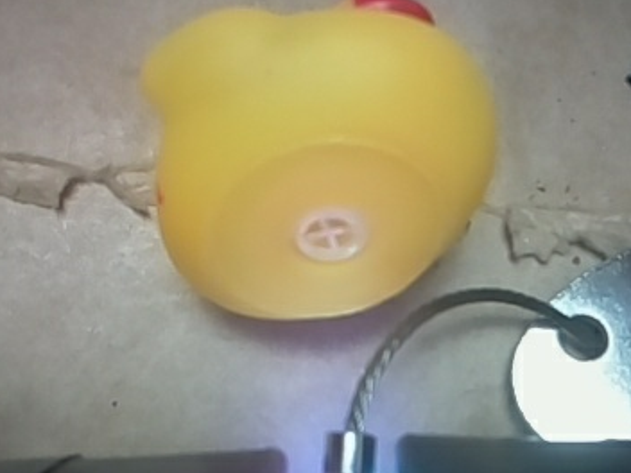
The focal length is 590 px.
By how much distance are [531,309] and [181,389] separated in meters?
0.042

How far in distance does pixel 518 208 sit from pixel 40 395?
0.195 ft

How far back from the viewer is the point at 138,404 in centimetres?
6.2

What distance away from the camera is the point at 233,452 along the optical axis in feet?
0.204

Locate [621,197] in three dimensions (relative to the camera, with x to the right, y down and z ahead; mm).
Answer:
(40, -5, 76)

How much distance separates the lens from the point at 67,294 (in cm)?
6.4

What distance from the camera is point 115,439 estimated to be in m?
0.061

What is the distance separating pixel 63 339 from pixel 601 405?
0.062m

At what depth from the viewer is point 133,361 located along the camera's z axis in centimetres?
6.4

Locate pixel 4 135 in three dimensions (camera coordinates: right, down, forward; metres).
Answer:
(-0.035, -0.012, 0.068)

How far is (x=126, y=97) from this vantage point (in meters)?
0.071

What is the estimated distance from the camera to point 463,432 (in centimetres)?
6.6

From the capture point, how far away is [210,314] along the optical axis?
0.216 ft

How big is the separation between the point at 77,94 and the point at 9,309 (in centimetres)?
2.6

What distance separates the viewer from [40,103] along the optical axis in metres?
0.069

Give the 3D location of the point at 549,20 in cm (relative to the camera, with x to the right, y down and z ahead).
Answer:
(3.1, -2.9, 8.0)

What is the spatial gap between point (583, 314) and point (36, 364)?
2.47 inches
